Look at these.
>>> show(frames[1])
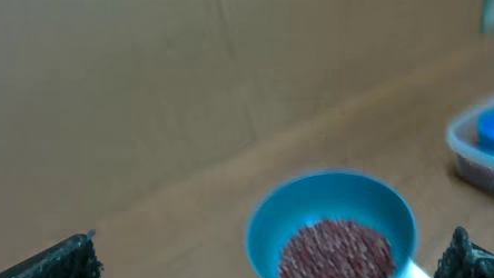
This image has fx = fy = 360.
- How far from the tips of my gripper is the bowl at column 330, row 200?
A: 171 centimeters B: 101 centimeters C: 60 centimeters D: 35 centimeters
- D: 35 centimeters
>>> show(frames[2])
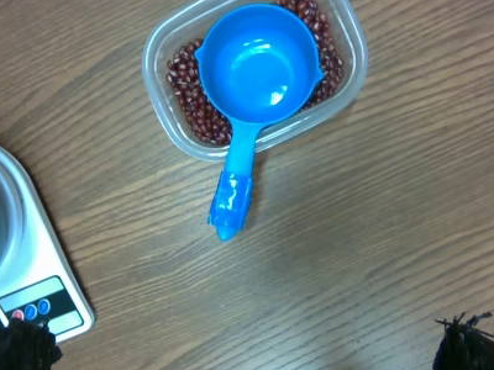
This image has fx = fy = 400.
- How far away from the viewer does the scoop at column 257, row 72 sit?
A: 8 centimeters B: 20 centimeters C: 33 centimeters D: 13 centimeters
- C: 33 centimeters
